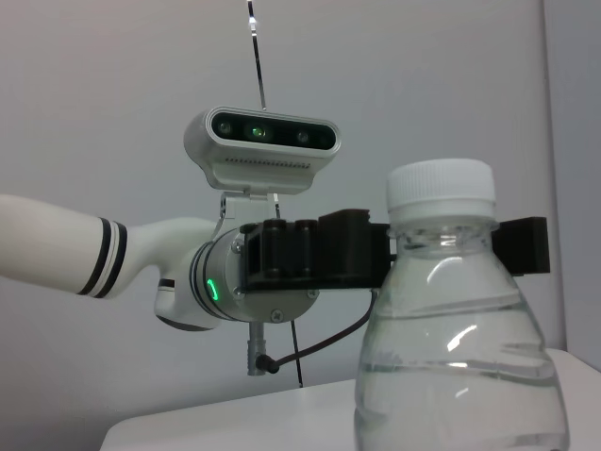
<question>The surface at (x=189, y=350) and the surface at (x=589, y=429): distance? Answer in cm. Roughly is fine. Say it as you would aloud.</question>
<answer>forty-six centimetres</answer>
<question>The surface at (x=515, y=97) — depth? Answer in cm. Roughly is fine. Say it as you would aloud.</question>
<answer>seventy-two centimetres</answer>
<question>From where this photo was taken, how far away is the surface at (x=566, y=230)? Answer in cm. Roughly is fine. Say it as you would aloud.</question>
<answer>seventy-three centimetres</answer>
<question>closest to cam between the surface at (x=418, y=129) and the surface at (x=589, y=429)?</question>
<answer>the surface at (x=589, y=429)</answer>
